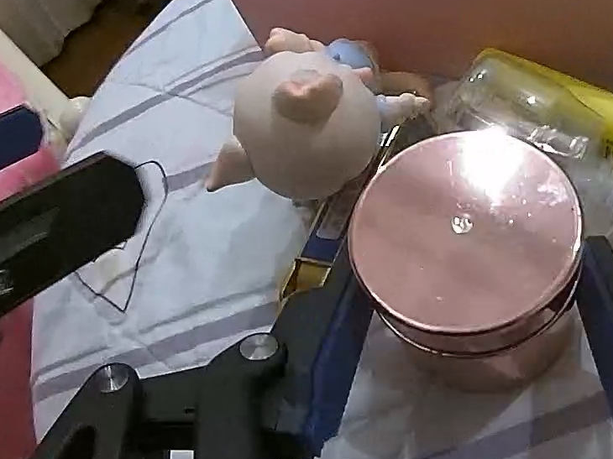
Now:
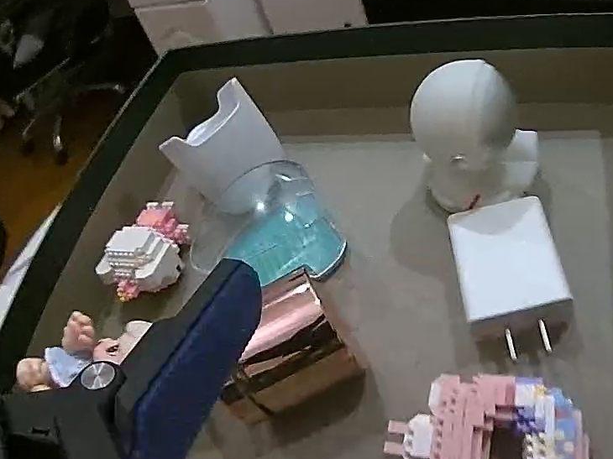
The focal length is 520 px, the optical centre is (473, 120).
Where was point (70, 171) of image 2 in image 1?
hidden
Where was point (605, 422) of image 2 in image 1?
out of view
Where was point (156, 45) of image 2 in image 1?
out of view
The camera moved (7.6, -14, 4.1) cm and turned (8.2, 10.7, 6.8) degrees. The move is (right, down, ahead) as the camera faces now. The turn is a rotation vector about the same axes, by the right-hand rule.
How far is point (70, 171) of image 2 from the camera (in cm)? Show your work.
Match in image 1: hidden, so can't triangulate
Depth ≈ 137.2 cm
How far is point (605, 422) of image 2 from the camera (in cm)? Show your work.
Match in image 1: out of view, so can't triangulate
Depth ≈ 15.6 cm
